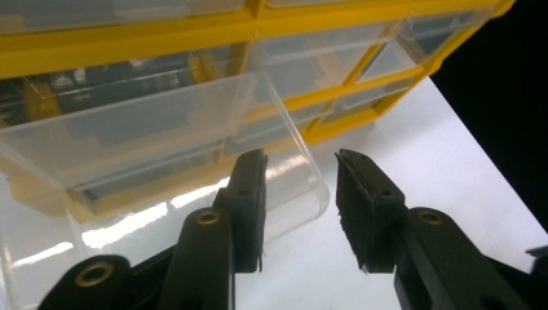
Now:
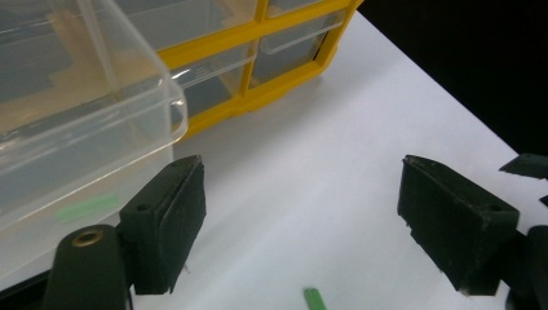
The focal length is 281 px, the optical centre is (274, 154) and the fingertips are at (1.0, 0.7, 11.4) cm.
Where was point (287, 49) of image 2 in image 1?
[358, 105]
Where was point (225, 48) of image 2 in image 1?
[312, 104]
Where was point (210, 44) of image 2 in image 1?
[302, 100]
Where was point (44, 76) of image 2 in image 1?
[183, 115]
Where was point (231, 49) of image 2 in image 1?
[315, 104]
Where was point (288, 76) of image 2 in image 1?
[348, 120]
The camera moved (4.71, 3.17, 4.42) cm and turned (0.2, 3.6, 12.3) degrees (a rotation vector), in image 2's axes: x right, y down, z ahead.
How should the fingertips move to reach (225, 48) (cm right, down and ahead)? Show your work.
Same point in image 1: (312, 104)
Lens distortion: small
Without the rotation = (312, 104) rotated by (-0.2, -3.6, -12.3) degrees = (283, 100)
Disparity in x = 283 - 225 = 58 px
Pixels from centre = 283 - 274 = 9 px
Depth = (focal length × move right - pixels from centre × move ahead) / disparity = (281 × 4.71 - 9 × 4.42) / 58 = (1323.51 - 39.78) / 58 = 1283.73 / 58 = 22.1 cm
Right of the camera = (x - centre x) × depth / focal length = (225 - 274) × 22.1 / 281 = -3.9 cm
Down from the camera = (y - centre y) × depth / focal length = (48 - 154) × 22.1 / 281 = -8.3 cm
Offset = (right, down, depth) - fingertips = (-3.9, -8.3, 22.1) - (1.0, 0.7, 11.4) = (-4.9, -9.0, 10.7) cm
Is that point where the fingertips would close? no
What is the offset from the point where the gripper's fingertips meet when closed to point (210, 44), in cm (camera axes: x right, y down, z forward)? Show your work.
Same point in image 1: (302, 100)
Lens distortion: small
Without the rotation = (302, 100) rotated by (-0.2, -3.6, -12.3) degrees = (272, 98)
Disparity in x = 272 - 210 = 62 px
Pixels from centre = 272 - 274 = -2 px
Depth = (focal length × move right - pixels from centre × move ahead) / disparity = (281 × 4.71 - (-2) × 4.42) / 62 = (1323.51 - (-8.84)) / 62 = 1332.35 / 62 = 21.5 cm
Right of the camera = (x - centre x) × depth / focal length = (210 - 274) × 21.5 / 281 = -4.9 cm
Down from the camera = (y - centre y) × depth / focal length = (44 - 154) × 21.5 / 281 = -8.4 cm
Offset = (right, down, depth) - fingertips = (-4.9, -8.4, 21.5) - (1.0, 0.7, 11.4) = (-5.9, -9.1, 10.1) cm
Is that point where the fingertips would close? no
